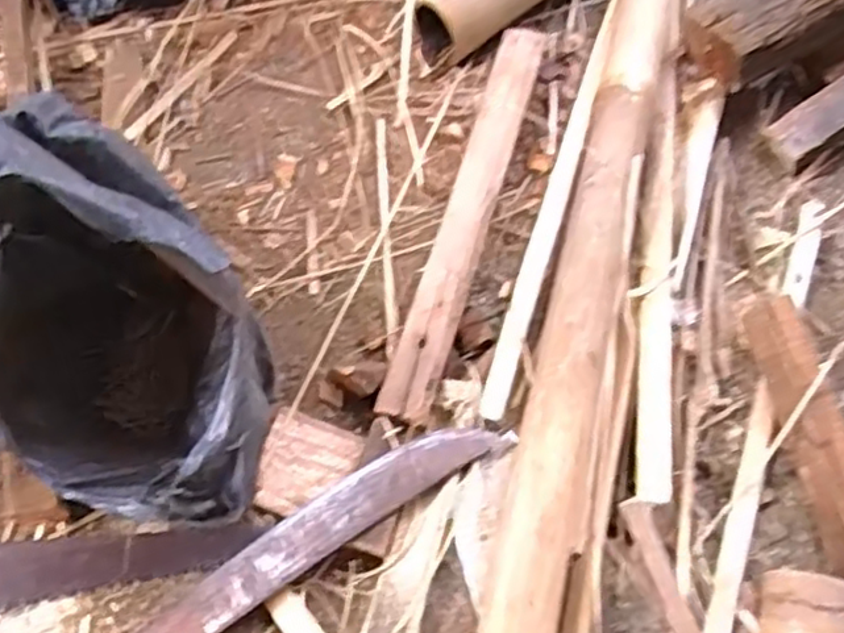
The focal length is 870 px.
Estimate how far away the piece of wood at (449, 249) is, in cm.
58.2
